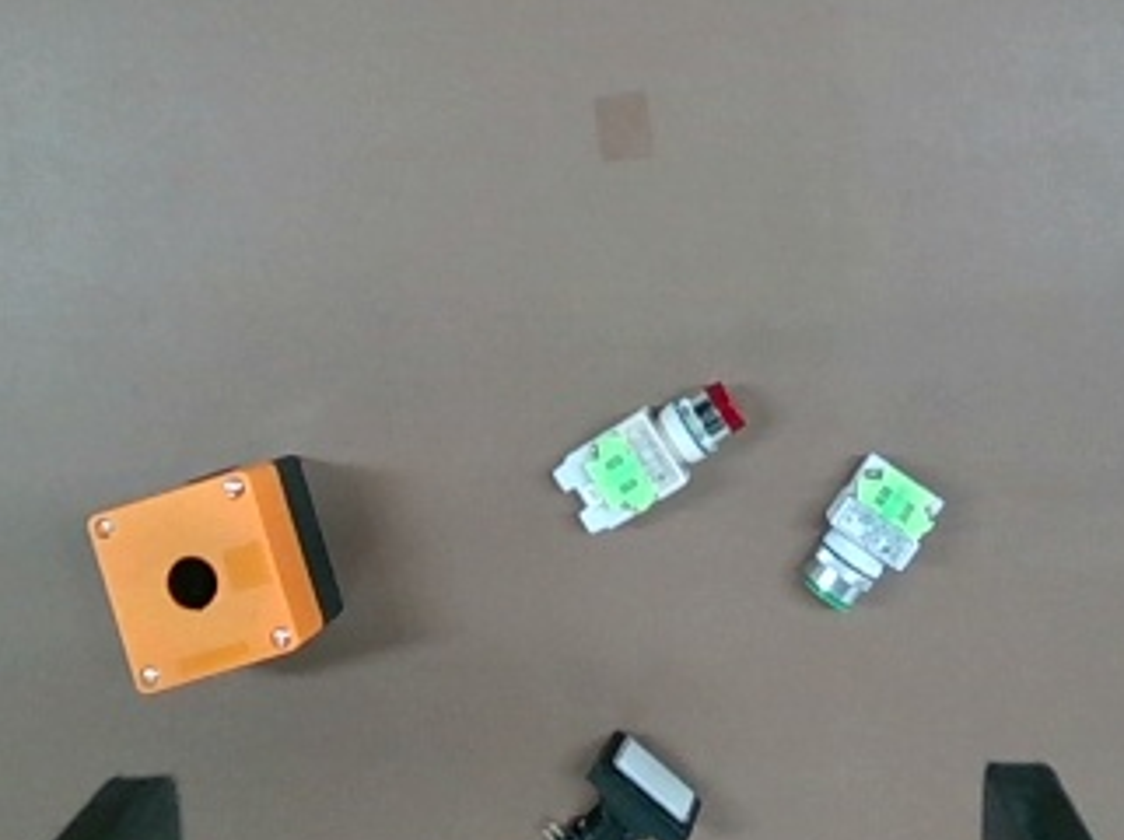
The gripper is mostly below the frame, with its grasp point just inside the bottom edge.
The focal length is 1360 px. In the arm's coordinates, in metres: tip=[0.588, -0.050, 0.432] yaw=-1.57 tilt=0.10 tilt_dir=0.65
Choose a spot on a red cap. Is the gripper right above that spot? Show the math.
Red cap: at (726, 411)
Where the gripper would land: (714, 424)
Gap right in the image: about 0.005 m
Gap up in the image: about 0.005 m
Image right, in the arm's axes = (cos(yaw), sin(yaw)) = (cos(-1.57), sin(-1.57)) = (0.001, -1.000)
Image up, in the arm's axes = (-sin(yaw), cos(yaw)) = (1.000, 0.001)
Move = gap right * image right + gap up * image up = 0.005 * (0.001, -1.000) + 0.005 * (1.000, 0.001) = (0.005, -0.005) m
New position = tip + move = (0.588, -0.050) + (0.005, -0.005) = (0.593, -0.055) m
Length of the move = sqrt(0.005^2 + (-0.005)^2) = 0.007 m
Lined up (within 0.02 m)? 0.007 < 0.02, so yes
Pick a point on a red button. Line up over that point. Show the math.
Red button: at (649, 456)
Where the gripper would land: (714, 424)
Gap right in the image: about -0.028 m
Gap up in the image: about -0.013 m
Image right, in the arm's axes = (cos(yaw), sin(yaw)) = (cos(-1.57), sin(-1.57)) = (0.001, -1.000)
Image up, in the arm's axes = (-sin(yaw), cos(yaw)) = (1.000, 0.001)
Move = gap right * image right + gap up * image up = -0.028 * (0.001, -1.000) + (-0.013) * (1.000, 0.001) = (-0.013, 0.028) m
New position = tip + move = (0.588, -0.050) + (-0.013, 0.028) = (0.575, -0.022) m
Length of the move = sqrt((-0.013)^2 + 0.028^2) = 0.031 m
Already lined up (within 0.02 m)? 0.031 >= 0.02, so no
